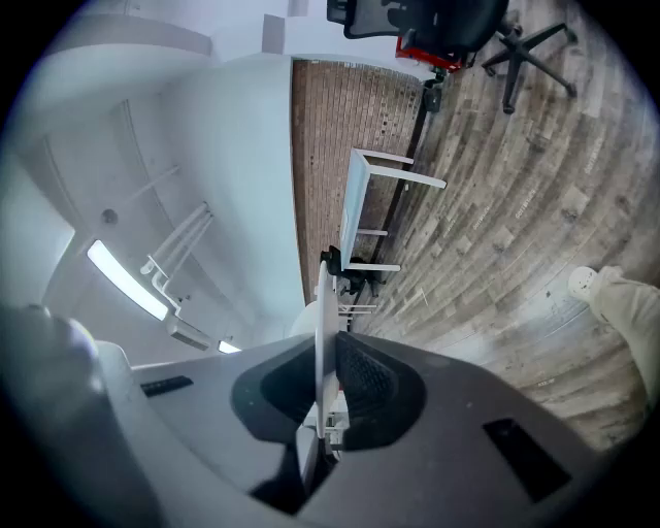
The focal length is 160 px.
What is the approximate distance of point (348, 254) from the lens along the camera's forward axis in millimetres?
1730

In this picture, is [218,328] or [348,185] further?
[218,328]

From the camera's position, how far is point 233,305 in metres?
3.518

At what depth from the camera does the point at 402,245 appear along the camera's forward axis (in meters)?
1.912

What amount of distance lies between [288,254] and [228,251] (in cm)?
122.4

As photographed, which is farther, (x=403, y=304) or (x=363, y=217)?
(x=363, y=217)

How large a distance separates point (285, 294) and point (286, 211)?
2459 mm

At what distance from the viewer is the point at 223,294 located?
121.64 inches

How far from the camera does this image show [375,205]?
2.129 m

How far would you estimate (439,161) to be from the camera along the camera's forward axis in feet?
3.713

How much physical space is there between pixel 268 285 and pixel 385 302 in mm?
2661

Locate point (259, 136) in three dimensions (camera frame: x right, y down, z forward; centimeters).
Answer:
(-78.9, -136.3, 135.1)

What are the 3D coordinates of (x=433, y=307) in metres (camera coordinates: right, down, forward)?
(0.924, 0.424, 1.236)

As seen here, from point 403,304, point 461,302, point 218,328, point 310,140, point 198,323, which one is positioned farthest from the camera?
point 218,328

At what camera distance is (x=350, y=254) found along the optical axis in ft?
5.708

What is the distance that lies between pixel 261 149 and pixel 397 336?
2826 millimetres

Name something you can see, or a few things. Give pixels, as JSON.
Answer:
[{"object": "plate", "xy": [323, 308]}]

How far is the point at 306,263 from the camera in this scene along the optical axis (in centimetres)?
313.8
